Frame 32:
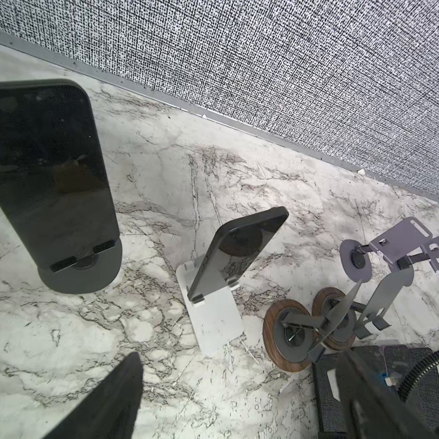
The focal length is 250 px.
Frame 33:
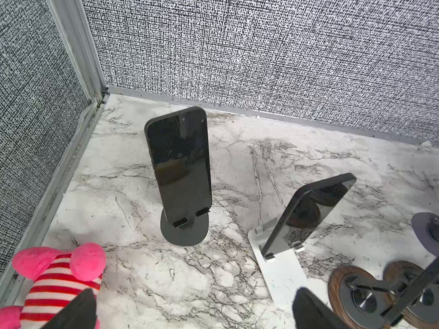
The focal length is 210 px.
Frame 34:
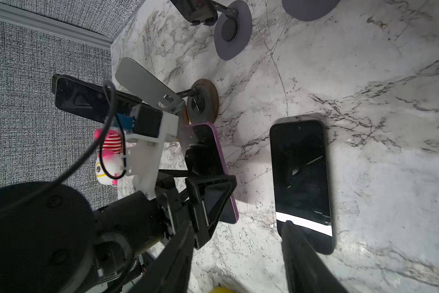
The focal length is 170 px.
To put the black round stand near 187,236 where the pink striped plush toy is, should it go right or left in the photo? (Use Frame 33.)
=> left
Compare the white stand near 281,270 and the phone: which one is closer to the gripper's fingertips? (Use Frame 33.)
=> the phone
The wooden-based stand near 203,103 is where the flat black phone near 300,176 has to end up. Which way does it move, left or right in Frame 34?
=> left
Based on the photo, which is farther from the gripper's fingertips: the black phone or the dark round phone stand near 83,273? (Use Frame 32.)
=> the dark round phone stand
